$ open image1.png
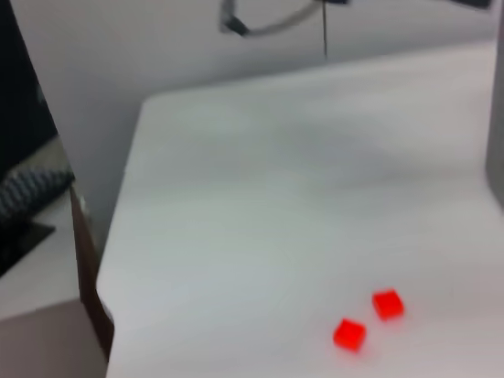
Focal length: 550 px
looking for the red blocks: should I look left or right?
Right
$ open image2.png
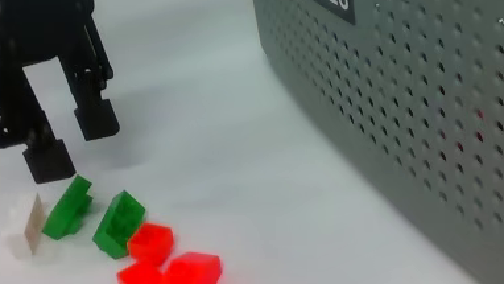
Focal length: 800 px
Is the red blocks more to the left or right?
Left
